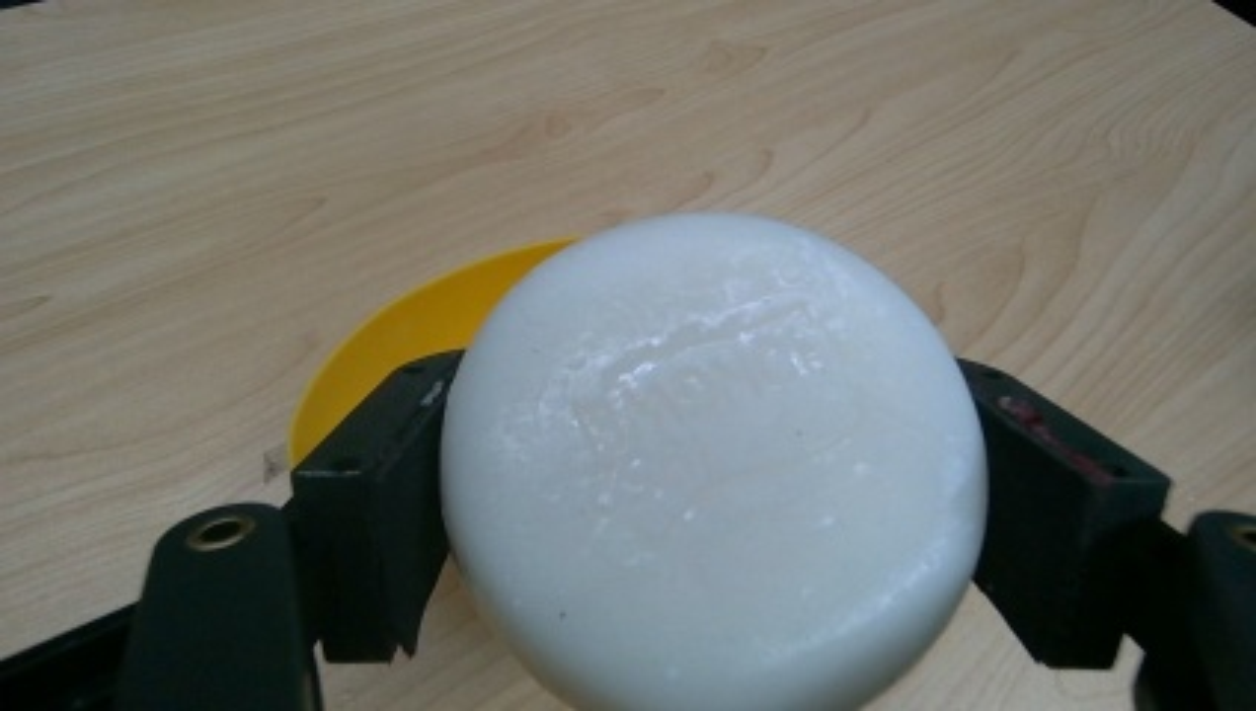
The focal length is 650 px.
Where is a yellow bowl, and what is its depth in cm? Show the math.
Position in the image: (425, 324)
Opposite edges: (294, 416), (545, 244)
Apparent size = √((545 − 294)² + (416 − 244)²) = 304 px
True size ≈ 8.3 cm
Distance from the camera = focal length × true size / apparent size = 650 × 8.3 / 304 = 17.7 cm
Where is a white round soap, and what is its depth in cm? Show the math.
Position in the image: (712, 469)
Opposite edges: (442, 462), (981, 462)
Apparent size = 981 − 442 = 539 px
True size ≈ 6.3 cm
Distance from the camera = focal length × true size / apparent size = 650 × 6.3 / 539 = 7.6 cm
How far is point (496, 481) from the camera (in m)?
0.07
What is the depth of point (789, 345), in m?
0.08
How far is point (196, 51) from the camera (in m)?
0.29
